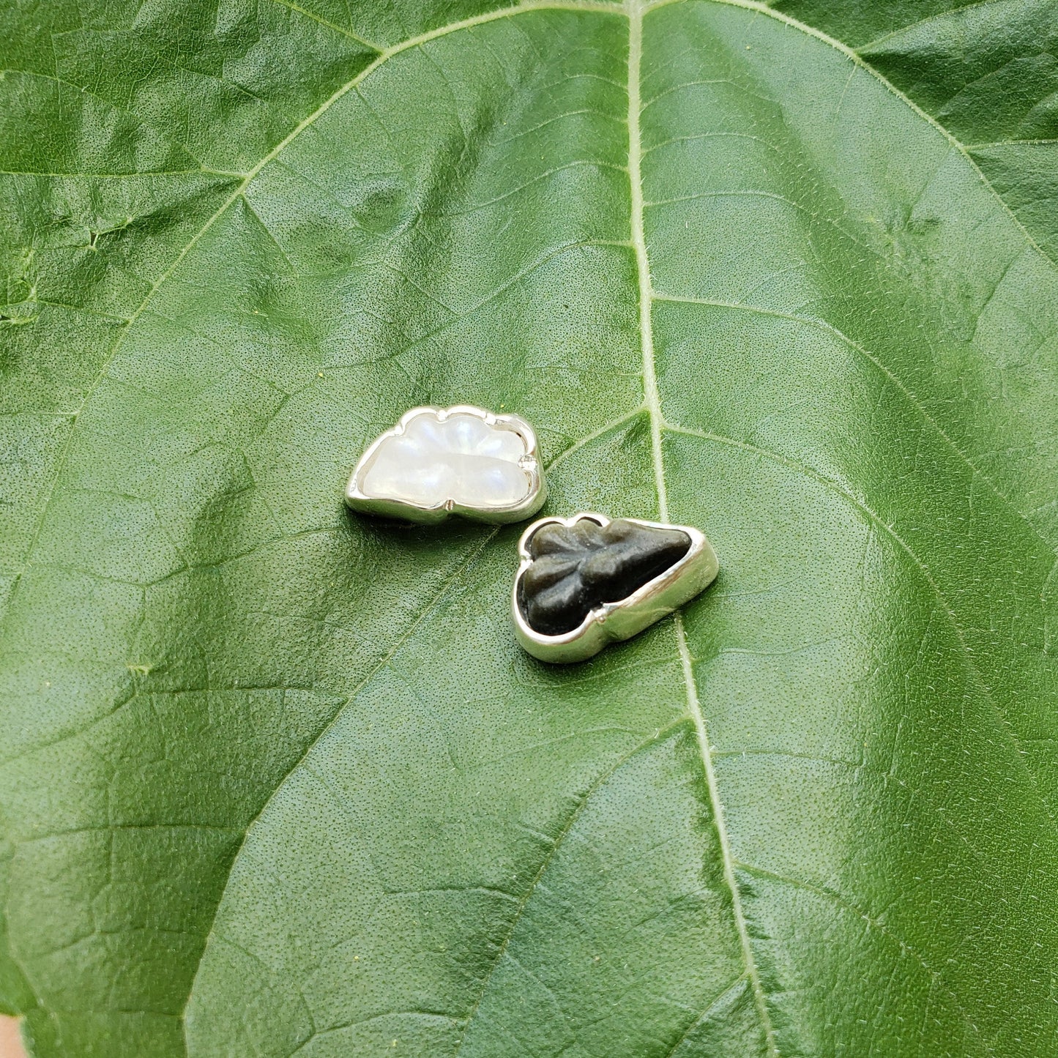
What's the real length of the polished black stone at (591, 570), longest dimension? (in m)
0.011m

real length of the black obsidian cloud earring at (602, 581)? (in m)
0.013m

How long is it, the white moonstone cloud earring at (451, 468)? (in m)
0.012m

